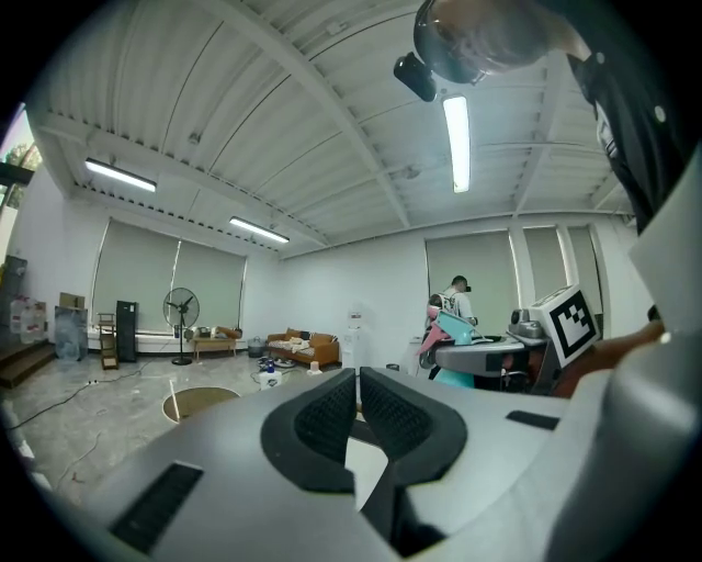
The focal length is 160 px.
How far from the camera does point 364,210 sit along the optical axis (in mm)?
2698

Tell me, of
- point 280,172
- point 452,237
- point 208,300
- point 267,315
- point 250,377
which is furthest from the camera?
point 267,315

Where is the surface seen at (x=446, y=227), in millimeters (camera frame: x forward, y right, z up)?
(2667, 1721, 975)

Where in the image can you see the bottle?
(452, 330)

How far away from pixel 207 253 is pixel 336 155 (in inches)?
146.91

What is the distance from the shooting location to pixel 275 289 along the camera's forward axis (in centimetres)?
459.4

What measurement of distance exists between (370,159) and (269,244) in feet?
12.177

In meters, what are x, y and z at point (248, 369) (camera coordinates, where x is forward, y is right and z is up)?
(2.514, -1.876, -1.599)

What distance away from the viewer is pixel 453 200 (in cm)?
221.1

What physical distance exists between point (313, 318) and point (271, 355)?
4.403ft

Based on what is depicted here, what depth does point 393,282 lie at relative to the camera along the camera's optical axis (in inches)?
118.55

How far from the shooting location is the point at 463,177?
1.376 metres

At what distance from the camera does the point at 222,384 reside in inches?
69.15

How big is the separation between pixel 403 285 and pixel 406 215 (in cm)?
122.9

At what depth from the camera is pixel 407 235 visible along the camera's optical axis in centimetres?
300.9

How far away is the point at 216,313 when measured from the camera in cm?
331.0

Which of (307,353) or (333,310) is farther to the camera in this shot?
(333,310)

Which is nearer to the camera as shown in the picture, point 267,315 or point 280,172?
point 280,172
